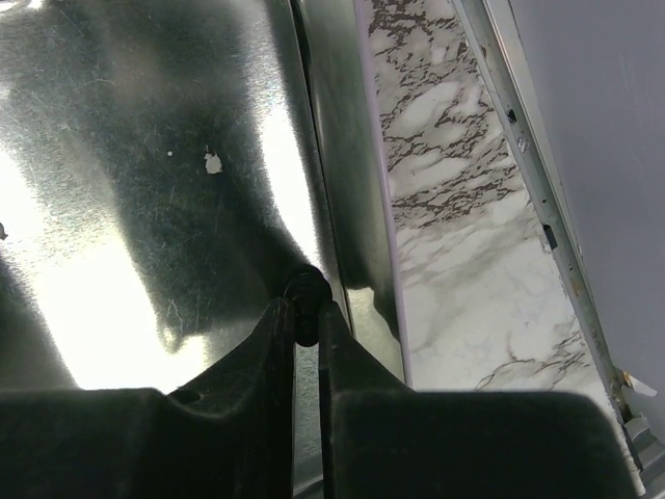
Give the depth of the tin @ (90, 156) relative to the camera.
11.6 centimetres
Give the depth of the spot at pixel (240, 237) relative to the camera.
13.9 centimetres
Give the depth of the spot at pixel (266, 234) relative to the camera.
14.2 centimetres
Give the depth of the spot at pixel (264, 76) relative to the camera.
12.4 centimetres
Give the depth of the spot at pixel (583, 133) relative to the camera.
19.9 centimetres
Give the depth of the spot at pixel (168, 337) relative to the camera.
14.3 centimetres
